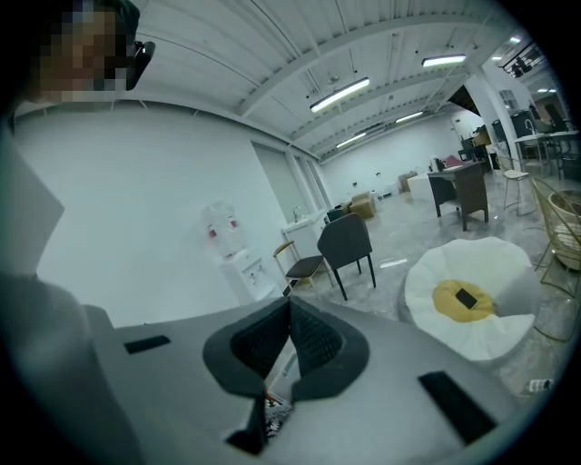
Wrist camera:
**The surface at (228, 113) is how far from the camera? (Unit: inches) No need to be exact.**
About 57 in.

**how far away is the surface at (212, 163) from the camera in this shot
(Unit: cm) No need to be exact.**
134 cm from the camera.

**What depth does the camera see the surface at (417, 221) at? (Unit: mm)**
It's about 1872 mm away.

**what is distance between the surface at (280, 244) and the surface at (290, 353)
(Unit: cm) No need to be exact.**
Somewhere around 129 cm.

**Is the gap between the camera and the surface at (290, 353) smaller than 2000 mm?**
yep

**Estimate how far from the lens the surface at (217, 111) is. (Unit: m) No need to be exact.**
1.33 m.

